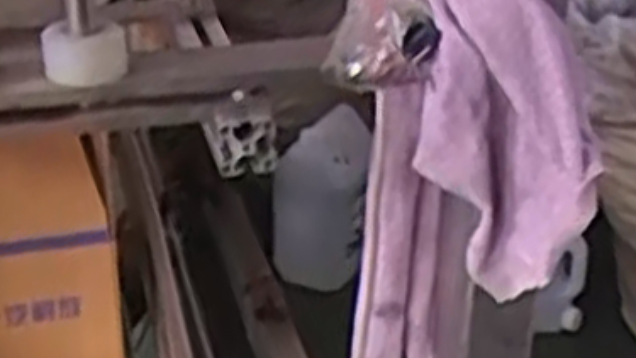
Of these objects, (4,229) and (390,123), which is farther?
(4,229)

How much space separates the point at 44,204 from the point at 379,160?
1.218ft

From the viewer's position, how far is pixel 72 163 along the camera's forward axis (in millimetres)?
1121

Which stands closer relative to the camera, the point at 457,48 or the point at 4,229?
the point at 457,48

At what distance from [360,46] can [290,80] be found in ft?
0.181

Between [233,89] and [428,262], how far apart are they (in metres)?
0.267

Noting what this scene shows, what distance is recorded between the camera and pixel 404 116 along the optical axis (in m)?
0.917

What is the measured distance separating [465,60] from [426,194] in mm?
166

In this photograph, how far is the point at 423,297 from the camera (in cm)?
101.8

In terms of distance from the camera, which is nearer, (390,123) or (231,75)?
(231,75)

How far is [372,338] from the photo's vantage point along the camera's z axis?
39.68 inches

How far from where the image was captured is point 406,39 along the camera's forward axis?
2.766ft

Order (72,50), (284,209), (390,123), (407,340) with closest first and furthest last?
(72,50)
(390,123)
(407,340)
(284,209)

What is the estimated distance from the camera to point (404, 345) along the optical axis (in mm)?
1030

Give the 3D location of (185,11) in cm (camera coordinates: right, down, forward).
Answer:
(-11.2, -14.3, 103.0)

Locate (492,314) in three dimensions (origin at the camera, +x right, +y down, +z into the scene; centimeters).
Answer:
(13.9, 10.8, 96.2)

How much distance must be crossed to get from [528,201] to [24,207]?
0.485 meters

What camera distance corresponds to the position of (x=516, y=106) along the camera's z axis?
0.847 meters

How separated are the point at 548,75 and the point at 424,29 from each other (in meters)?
0.091

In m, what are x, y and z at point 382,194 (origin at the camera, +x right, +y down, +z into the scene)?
(0.051, 0.012, 0.951)

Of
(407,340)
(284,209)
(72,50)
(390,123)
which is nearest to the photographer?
(72,50)

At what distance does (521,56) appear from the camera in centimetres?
83.2

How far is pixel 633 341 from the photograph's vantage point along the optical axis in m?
2.126
